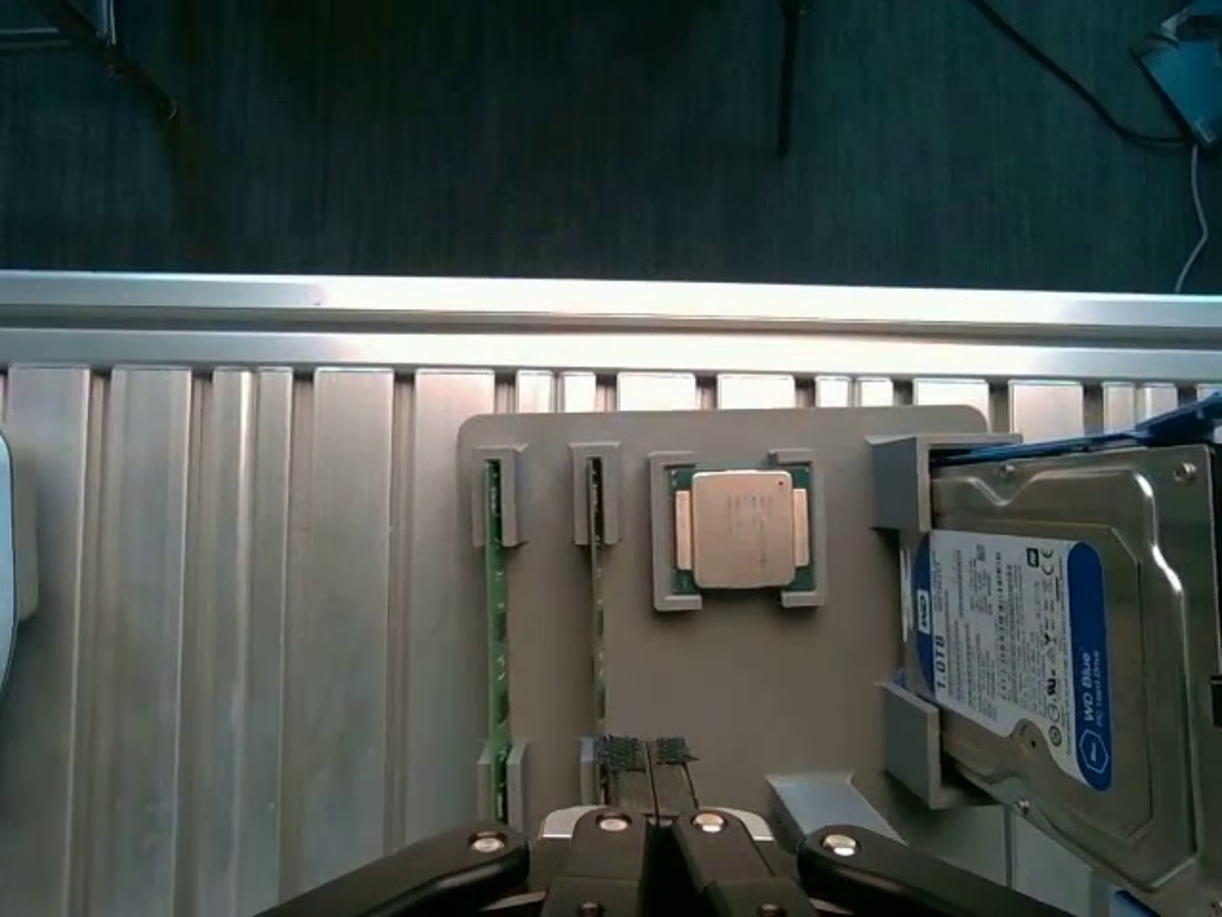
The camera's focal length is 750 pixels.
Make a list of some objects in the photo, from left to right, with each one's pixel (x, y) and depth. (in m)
green RAM module: [495, 554]; 0.267 m
green RAM module: [594, 469]; 0.270 m
silver CPU processor: [743, 530]; 0.277 m
silver CPU processor: [1062, 631]; 0.190 m

